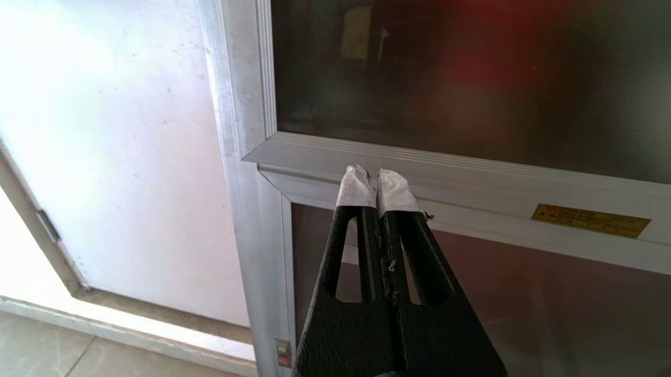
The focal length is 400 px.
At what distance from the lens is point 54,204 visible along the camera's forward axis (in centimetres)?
87.8

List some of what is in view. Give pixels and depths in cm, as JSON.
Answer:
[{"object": "small yellow label", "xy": [589, 220], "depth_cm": 31.6}]

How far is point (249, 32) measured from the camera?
0.291 metres

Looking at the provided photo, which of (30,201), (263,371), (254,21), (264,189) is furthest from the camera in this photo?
(30,201)

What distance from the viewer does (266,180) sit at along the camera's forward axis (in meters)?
0.377

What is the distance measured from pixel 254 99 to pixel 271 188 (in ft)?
0.302

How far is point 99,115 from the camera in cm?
68.0

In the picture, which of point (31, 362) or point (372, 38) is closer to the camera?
point (372, 38)

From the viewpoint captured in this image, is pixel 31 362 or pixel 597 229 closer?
pixel 597 229

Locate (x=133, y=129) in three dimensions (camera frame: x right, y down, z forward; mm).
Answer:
(-349, -101, 681)

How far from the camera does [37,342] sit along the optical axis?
115.0 centimetres

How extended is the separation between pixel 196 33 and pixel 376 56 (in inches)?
13.80

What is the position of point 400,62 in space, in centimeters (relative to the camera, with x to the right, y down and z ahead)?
(4.9, -9.5, 29.9)

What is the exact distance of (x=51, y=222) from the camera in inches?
36.46

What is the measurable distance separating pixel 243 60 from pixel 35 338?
1302mm

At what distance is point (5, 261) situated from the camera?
103.9 centimetres

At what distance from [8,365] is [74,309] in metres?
0.230

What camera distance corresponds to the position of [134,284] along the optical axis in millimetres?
1015
